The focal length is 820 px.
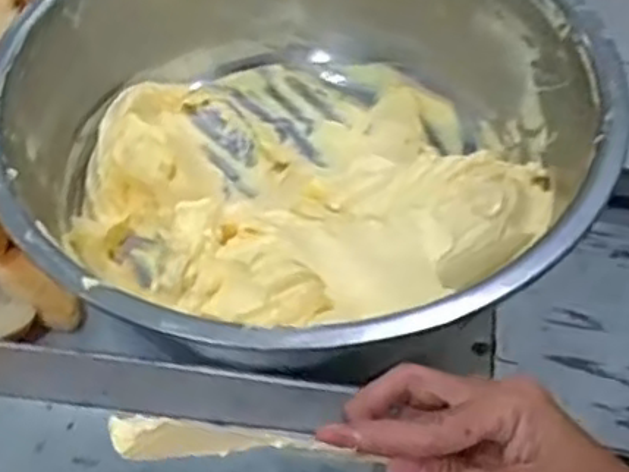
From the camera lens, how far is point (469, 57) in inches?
25.51

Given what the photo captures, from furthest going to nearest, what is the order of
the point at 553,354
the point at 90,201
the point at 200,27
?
the point at 553,354 → the point at 200,27 → the point at 90,201

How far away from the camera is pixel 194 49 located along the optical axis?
2.222 ft

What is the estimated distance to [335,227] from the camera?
516 mm

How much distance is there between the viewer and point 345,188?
583mm

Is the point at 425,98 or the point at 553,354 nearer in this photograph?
the point at 425,98

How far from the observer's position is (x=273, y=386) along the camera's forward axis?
1.547ft

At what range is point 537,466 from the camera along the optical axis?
1.134 feet

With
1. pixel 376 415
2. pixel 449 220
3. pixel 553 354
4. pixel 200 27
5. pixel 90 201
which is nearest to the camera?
pixel 376 415

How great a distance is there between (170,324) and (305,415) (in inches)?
4.98

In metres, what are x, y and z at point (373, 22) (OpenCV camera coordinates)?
(0.045, -0.172, 0.679)

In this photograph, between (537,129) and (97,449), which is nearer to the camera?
(97,449)

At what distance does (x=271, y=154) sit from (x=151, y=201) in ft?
0.351

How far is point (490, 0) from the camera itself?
2.010 feet

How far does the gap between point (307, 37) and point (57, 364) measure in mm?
354

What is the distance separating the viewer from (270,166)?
2.115ft

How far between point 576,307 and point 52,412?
0.628 m

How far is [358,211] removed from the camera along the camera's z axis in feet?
1.824

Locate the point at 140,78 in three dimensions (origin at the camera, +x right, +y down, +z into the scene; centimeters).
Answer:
(-14.2, -12.8, 65.4)

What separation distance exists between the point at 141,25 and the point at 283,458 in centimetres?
35.0

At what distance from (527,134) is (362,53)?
0.159 m

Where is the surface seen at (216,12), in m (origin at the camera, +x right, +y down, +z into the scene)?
(-0.082, -0.183, 0.671)

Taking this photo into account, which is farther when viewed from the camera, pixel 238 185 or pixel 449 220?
pixel 238 185
